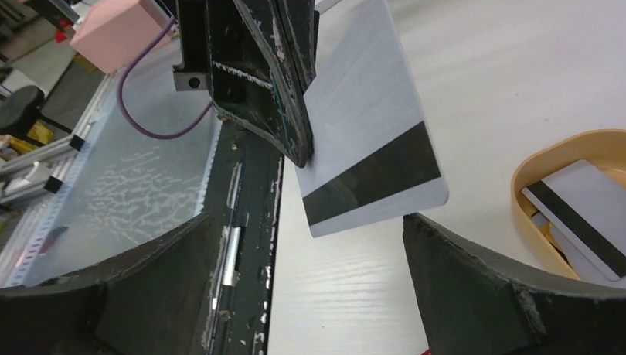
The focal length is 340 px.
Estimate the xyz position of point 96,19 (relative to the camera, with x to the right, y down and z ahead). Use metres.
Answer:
(-0.540, -0.394, 0.828)

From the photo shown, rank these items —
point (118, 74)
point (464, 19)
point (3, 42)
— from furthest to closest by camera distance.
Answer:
point (3, 42)
point (118, 74)
point (464, 19)

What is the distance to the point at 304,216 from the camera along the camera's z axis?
0.369 m

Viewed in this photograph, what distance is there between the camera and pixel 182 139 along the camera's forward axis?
0.557 metres

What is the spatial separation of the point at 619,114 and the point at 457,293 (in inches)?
12.07

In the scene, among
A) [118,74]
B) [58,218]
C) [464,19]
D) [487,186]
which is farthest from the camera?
[118,74]

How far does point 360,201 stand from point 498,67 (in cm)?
34.6

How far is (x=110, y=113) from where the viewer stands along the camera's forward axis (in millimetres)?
743

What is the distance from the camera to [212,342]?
1.083 ft

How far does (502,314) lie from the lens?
0.071 metres

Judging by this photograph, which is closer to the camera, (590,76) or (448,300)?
(448,300)

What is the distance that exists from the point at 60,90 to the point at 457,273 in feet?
15.708

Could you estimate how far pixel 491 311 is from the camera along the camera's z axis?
0.075m

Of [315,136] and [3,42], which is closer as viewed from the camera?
[315,136]

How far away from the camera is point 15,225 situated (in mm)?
648

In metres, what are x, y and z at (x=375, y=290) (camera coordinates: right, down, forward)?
(0.055, 0.099, 0.292)

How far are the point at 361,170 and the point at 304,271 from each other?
24.9 centimetres

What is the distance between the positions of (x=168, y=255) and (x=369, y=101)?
7.3 cm

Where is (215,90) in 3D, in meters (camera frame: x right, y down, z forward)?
(-0.051, -0.045, 0.174)

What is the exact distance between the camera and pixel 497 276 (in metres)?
0.077

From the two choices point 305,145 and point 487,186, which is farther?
point 487,186

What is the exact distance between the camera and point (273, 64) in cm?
13.3

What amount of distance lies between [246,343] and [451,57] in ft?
1.283
